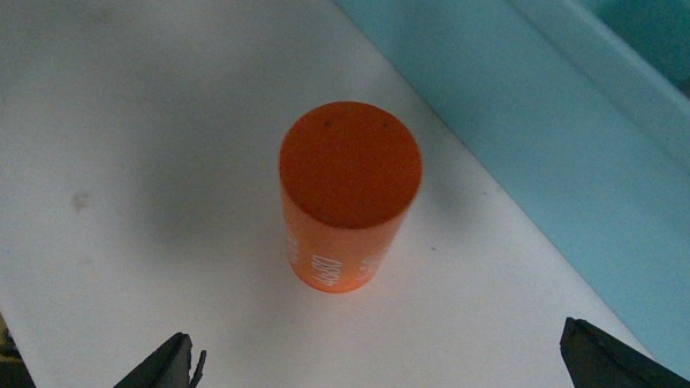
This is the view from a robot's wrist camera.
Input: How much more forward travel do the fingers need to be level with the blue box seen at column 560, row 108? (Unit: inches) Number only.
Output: 3.4
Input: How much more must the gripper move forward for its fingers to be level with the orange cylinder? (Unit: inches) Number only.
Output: 2.3
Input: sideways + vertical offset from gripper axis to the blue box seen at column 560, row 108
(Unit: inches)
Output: right 3.0 and up 1.1
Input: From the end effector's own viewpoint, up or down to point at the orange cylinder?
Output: up
